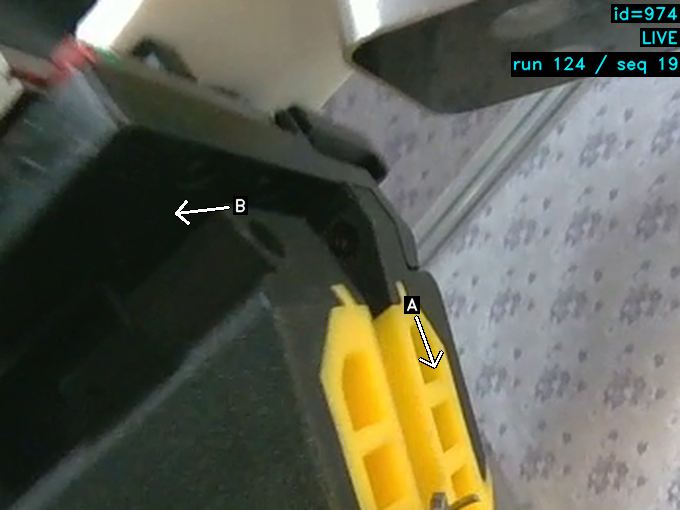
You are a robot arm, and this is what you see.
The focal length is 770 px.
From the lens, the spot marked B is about 3.9 in away.
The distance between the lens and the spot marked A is 5.0 in.
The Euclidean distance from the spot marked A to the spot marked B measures 2.0 in.
